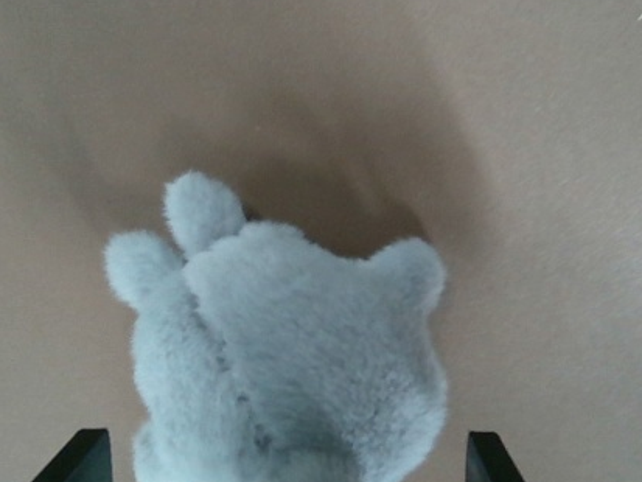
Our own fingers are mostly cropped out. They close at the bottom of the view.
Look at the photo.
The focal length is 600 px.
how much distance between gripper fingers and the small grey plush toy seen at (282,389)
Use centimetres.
~3.7 centimetres.
